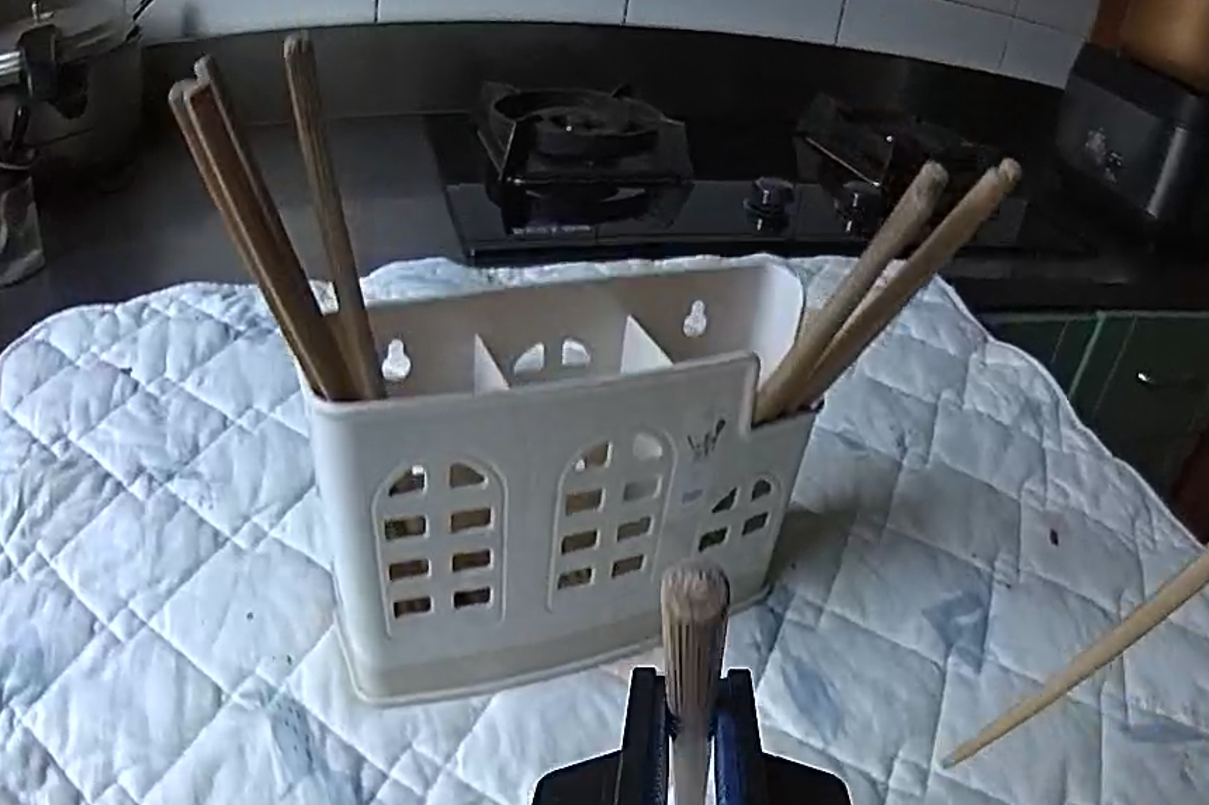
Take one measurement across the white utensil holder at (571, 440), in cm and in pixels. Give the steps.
Physical span ≈ 15.2 cm
Edge pixels: (546, 284), (597, 663)
Span in pixels = √((597 − 546)² + (663 − 284)²) = 382 px
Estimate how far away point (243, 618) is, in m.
0.334
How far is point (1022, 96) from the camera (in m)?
1.295
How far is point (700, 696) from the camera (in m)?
0.112
